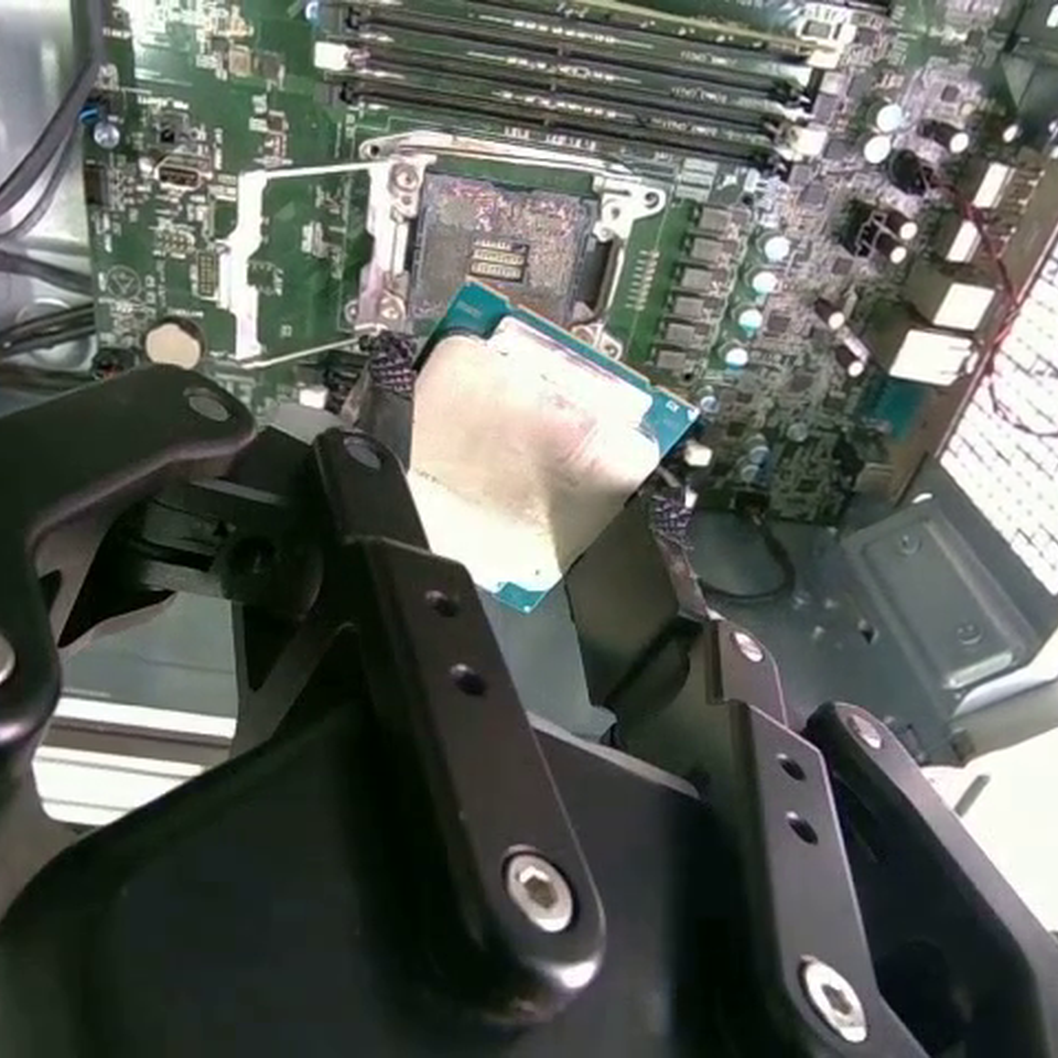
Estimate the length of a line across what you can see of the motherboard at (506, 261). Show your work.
Actual span ≈ 29.8 cm
Opposite edges: (95, 261), (968, 261)
Span in the image = 968 − 95 = 873 px
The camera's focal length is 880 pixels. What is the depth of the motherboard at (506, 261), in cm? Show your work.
Depth = focal length × actual span ÷ span in the image = 880 × 29.8 ÷ 873 = 30.0 cm
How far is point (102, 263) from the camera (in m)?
0.310
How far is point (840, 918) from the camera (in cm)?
7.5
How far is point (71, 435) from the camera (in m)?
0.089
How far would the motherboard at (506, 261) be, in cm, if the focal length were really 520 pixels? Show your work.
Depth = focal length × actual span ÷ span in the image = 520 × 29.8 ÷ 873 = 17.8 cm
